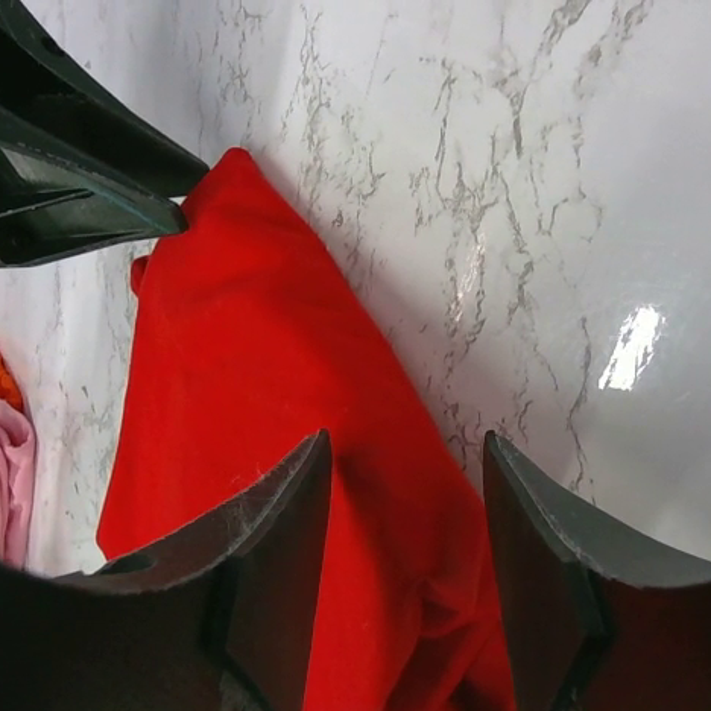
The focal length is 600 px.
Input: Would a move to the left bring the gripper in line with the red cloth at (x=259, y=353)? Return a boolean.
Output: True
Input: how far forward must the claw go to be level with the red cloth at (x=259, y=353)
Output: Approximately 56 millimeters.
